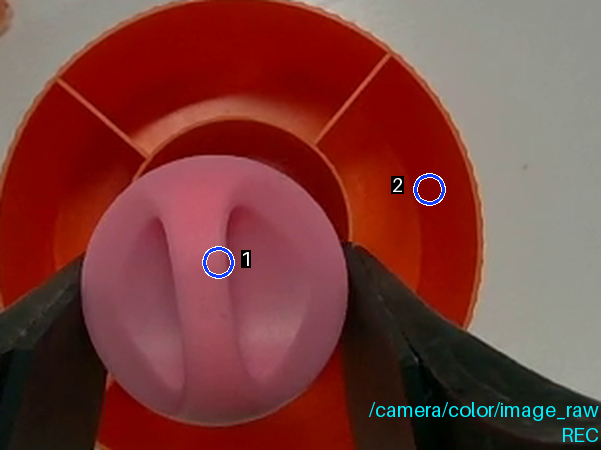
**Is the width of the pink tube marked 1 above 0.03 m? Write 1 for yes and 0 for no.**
1

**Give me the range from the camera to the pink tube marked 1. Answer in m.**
0.12 m.

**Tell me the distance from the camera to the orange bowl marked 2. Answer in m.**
0.26 m.

